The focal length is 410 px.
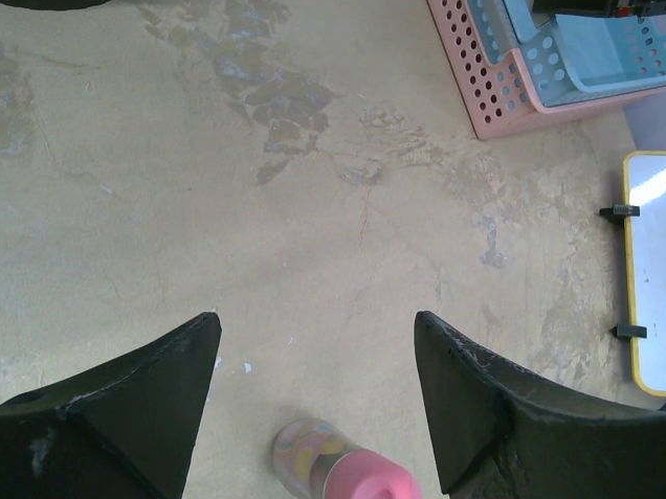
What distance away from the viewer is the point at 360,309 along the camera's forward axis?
0.343 m

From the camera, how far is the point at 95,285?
26.3 centimetres

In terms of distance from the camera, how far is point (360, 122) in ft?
1.242

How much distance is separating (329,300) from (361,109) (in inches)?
7.20

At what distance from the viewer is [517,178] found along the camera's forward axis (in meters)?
0.460

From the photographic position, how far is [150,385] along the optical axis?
0.303 ft

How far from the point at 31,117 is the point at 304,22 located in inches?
9.25

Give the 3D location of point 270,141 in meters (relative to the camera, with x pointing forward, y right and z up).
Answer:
(0.335, -0.051, 0.088)

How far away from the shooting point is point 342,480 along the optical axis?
0.198 m

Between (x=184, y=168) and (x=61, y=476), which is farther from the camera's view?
(x=184, y=168)

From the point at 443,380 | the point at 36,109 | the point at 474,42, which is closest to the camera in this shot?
the point at 443,380

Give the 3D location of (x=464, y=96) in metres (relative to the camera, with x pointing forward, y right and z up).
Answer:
(0.439, 0.143, 0.166)

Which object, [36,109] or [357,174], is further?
[357,174]

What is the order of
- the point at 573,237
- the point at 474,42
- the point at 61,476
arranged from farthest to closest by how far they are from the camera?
the point at 573,237 → the point at 474,42 → the point at 61,476

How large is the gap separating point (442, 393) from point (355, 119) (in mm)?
311

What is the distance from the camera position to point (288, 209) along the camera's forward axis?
33.1cm

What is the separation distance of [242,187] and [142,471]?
24.9 centimetres

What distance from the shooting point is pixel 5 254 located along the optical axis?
0.806 ft

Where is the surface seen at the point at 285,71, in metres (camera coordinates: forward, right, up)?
(0.354, -0.041, 0.154)

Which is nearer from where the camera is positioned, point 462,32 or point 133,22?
point 133,22

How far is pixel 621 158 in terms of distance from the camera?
1.852 ft

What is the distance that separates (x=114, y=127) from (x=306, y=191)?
14.7 centimetres

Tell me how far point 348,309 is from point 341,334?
0.070 ft
